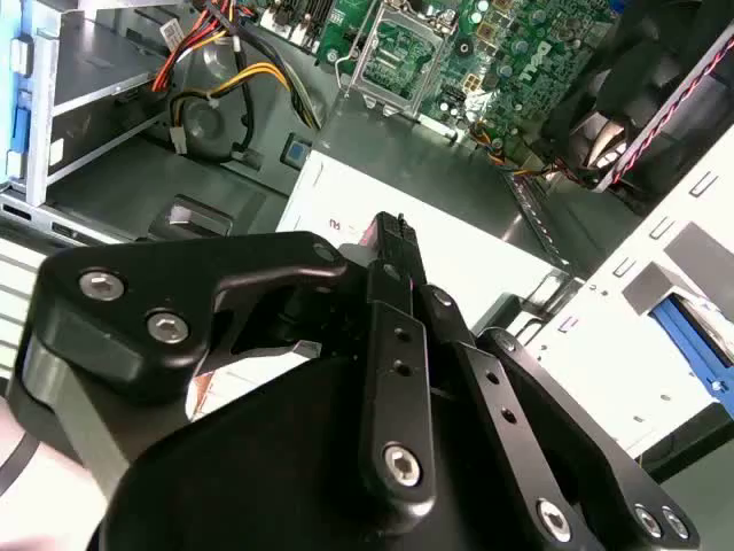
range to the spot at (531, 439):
8.0 centimetres
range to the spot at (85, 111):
22.5 centimetres
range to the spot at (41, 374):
7.2 centimetres
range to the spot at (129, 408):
6.8 centimetres
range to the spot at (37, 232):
21.4 centimetres
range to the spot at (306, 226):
21.5 centimetres
